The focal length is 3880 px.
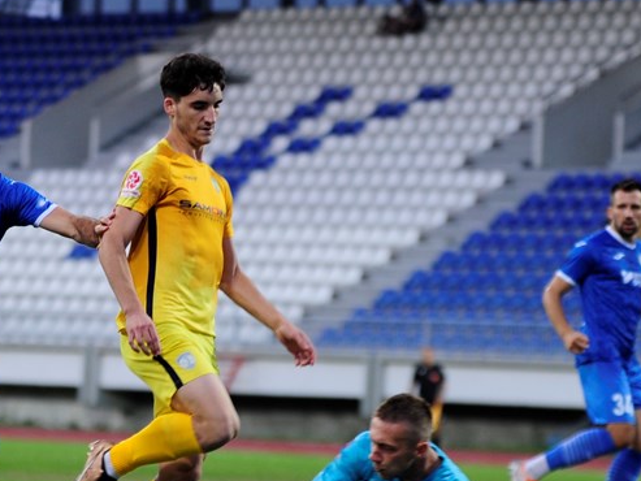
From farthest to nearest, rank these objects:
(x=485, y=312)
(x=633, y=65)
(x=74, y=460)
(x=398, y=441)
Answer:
(x=633, y=65) → (x=485, y=312) → (x=74, y=460) → (x=398, y=441)

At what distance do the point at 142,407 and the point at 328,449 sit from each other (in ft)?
22.2

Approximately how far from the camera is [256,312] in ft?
56.8

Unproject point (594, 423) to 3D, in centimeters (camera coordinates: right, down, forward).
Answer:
(181, 120, 2558)

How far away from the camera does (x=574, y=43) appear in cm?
7358

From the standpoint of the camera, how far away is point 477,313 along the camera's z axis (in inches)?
2288

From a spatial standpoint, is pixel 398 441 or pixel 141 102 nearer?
pixel 398 441

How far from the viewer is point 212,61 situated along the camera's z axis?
624 inches

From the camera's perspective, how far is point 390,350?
57.1 meters

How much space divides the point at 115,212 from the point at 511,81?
57.4 meters

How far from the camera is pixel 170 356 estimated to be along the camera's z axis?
52.0ft

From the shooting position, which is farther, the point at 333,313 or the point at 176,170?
the point at 333,313

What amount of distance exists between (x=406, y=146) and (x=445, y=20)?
10.2m

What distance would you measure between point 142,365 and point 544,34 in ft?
196

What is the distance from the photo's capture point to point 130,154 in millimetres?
76032

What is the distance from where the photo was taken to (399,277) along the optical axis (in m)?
62.5

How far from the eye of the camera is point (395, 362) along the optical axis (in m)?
56.1

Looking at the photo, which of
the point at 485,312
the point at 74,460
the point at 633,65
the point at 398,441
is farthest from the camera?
the point at 633,65

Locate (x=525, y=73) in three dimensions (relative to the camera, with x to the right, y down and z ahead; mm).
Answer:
(3869, -3147, 73301)

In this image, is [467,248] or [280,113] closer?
[467,248]

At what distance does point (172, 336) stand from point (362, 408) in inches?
1615

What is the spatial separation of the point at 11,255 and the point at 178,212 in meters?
54.5

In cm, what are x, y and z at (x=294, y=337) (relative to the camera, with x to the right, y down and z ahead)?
(-11, 43, 1704)
